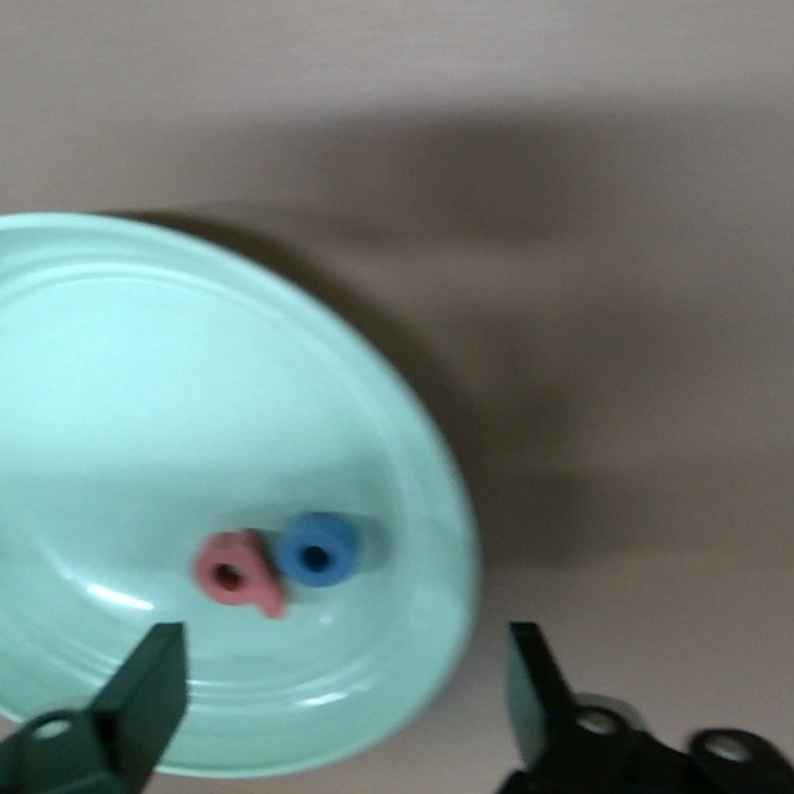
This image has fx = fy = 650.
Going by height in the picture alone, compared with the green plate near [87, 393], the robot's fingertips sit lower.
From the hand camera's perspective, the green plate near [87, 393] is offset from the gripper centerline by 0.062 m up.
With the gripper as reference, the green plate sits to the left.
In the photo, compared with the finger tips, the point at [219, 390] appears higher.
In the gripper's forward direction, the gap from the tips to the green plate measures 0.032 m.
